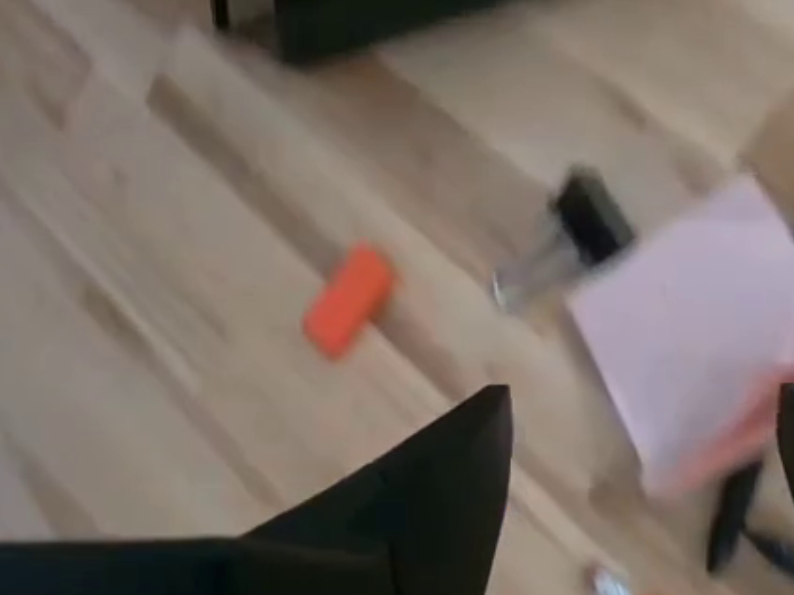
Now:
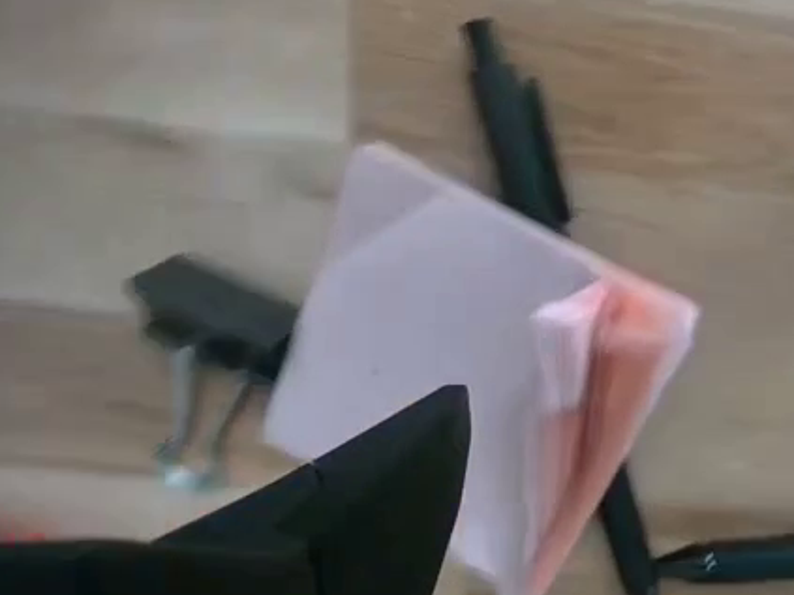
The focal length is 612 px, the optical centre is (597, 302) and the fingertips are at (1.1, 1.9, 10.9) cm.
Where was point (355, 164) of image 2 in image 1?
[728, 179]
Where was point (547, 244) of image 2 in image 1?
out of view
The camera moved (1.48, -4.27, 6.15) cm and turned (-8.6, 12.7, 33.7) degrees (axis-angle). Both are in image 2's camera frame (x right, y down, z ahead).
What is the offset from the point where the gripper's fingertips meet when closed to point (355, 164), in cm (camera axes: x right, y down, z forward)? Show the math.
Match in image 1: (728, 179)
Lens distortion: small
Without the rotation = (728, 179) rotated by (8.6, -12.7, -33.7) degrees = (480, 71)
Shift in x = 480 - 355 = 125 px
Pixels from centre = 480 - 597 = -117 px
Depth = (focal length * move right - pixels from centre * move ahead) / shift = (612 * 1.48 - (-117) * 6.15) / 125 = (905.76 - (-719.55)) / 125 = 1625.31 / 125 = 13.0 cm
Right of the camera = (x - centre x) * depth / focal length = (355 - 597) * 13.0 / 612 = -5.1 cm
Down from the camera = (y - centre y) * depth / focal length = (164 - 302) * 13.0 / 612 = -2.9 cm
From the fingertips = (right, down, depth) - fingertips = (-5.1, -2.9, 13.0) - (1.1, 1.9, 10.9) = (-6.2, -4.8, 2.1) cm
Is that point where the fingertips would close? no
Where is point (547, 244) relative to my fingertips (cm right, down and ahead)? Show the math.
Match in image 1: out of view, so can't triangulate
Estimated depth: about 13.2 cm
Right of the camera = (x - centre x) * depth / focal length = (547 - 597) * 13.2 / 612 = -1.1 cm
Down from the camera = (y - centre y) * depth / focal length = (244 - 302) * 13.2 / 612 = -1.3 cm
From the fingertips = (right, down, depth) - fingertips = (-1.1, -1.3, 13.2) - (1.1, 1.9, 10.9) = (-2.2, -3.2, 2.3) cm
Is that point where the fingertips would close? no
